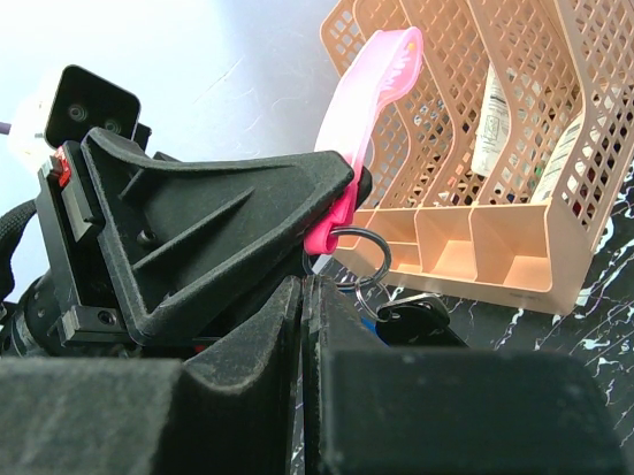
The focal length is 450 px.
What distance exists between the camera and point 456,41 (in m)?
0.543

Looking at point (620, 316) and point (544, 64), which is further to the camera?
point (544, 64)

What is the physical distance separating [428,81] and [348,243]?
0.254 metres

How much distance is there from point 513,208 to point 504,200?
6.3cm

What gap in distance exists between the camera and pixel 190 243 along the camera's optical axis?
155 millimetres

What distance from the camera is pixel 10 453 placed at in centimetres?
3.0

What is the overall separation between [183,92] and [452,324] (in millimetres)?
494

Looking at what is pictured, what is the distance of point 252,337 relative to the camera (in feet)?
0.296

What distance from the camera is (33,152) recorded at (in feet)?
0.673

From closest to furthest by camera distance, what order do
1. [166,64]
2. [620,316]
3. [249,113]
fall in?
[620,316]
[166,64]
[249,113]

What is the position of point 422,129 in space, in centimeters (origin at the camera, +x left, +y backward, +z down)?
(-15.0, -63.3, -15.3)

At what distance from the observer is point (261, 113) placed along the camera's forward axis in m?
0.711

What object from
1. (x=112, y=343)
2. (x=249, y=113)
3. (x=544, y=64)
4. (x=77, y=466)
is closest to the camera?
(x=77, y=466)

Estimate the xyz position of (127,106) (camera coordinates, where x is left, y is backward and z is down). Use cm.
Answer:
(9.8, -23.4, -6.8)

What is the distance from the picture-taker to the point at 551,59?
516 mm

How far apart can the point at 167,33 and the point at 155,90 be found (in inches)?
3.14

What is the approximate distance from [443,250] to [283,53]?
1.293 feet

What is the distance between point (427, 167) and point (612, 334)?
34.3 centimetres

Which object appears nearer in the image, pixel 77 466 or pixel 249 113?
pixel 77 466

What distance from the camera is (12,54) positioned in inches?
22.85

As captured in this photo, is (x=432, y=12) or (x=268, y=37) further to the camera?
(x=268, y=37)

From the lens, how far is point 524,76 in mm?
490

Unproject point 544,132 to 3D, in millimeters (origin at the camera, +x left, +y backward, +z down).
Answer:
(-265, -514, -122)
